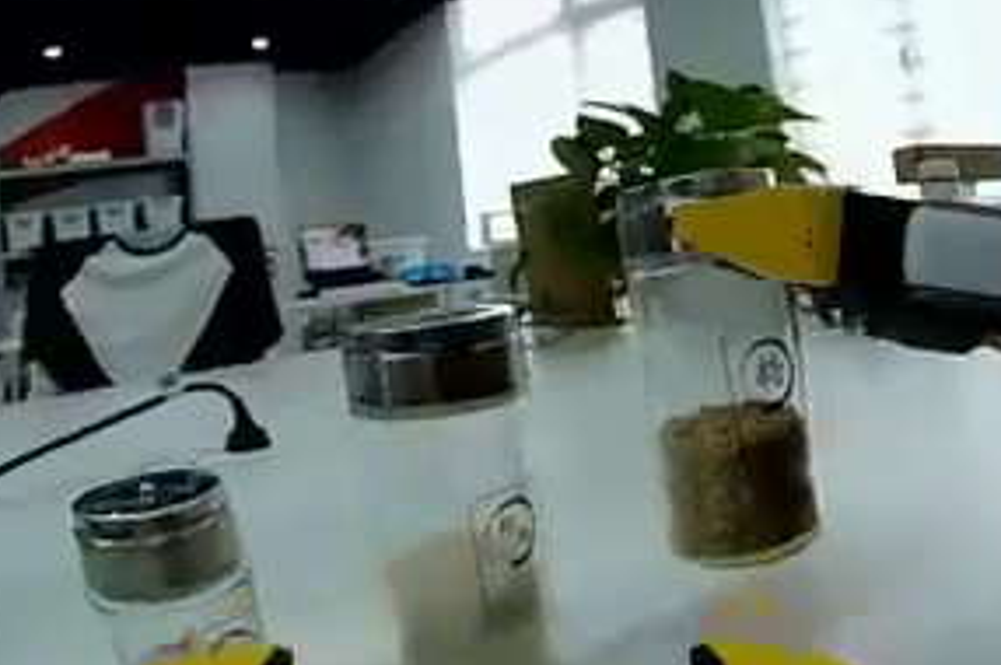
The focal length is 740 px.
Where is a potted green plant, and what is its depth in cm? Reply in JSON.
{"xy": [705, 124], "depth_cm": 97.2}
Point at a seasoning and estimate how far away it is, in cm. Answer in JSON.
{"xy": [736, 460], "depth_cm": 21.1}
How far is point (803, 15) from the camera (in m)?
2.404
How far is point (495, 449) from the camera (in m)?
0.204
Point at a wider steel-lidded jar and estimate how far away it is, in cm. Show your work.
Pixel: (712, 327)
Edges: (646, 381), (798, 355)
Size in the image = √((798 − 646)² + (381 − 355)²) = 154 px
Actual size ≈ 4.8 cm
Distance from the camera = focal length × actual size ÷ size in the image = 740 × 4.8 ÷ 154 = 23.1 cm
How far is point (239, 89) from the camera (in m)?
5.028
